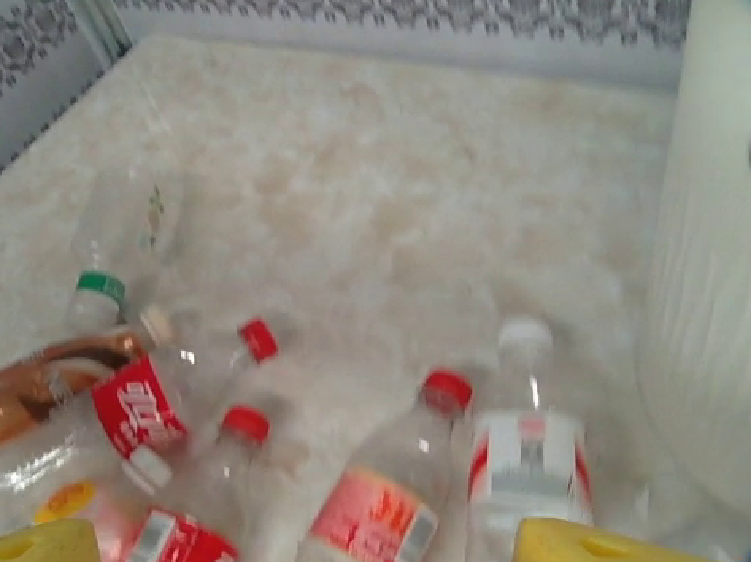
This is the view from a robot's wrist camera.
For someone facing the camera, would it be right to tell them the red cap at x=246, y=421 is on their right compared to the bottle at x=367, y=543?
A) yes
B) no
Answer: A
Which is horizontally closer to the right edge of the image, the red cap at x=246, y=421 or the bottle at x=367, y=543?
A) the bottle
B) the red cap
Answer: A
